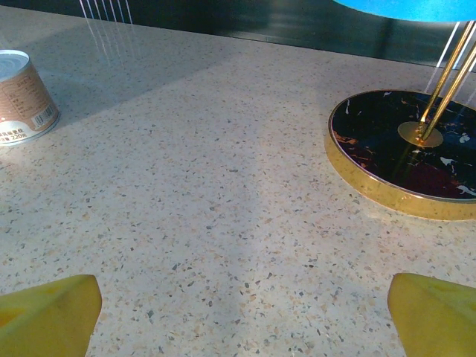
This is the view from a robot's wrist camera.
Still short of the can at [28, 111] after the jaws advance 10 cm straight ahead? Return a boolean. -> True
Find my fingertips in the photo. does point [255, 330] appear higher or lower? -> Point [255, 330] is lower in the photo.
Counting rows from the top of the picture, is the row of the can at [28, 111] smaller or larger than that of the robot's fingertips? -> The row number is smaller for the can at [28, 111].
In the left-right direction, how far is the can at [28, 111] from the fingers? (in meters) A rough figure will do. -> About 0.20 m to the left.
